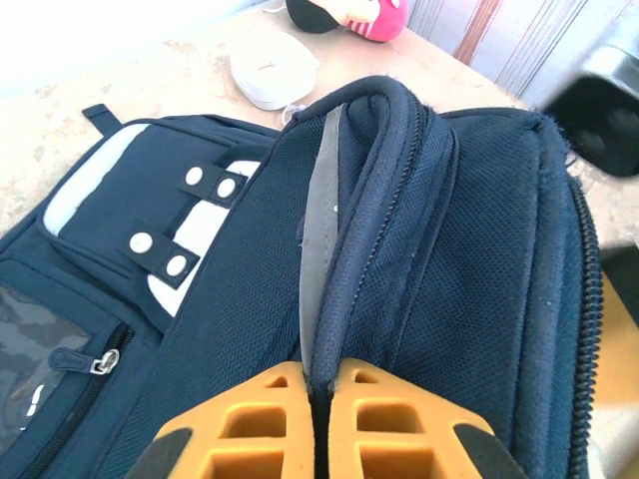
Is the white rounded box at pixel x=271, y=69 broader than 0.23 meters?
nope
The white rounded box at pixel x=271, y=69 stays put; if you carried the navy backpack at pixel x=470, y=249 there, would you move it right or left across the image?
left
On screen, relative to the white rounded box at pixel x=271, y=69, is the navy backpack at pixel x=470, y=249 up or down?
down
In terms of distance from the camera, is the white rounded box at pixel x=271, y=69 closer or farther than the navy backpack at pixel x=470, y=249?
farther
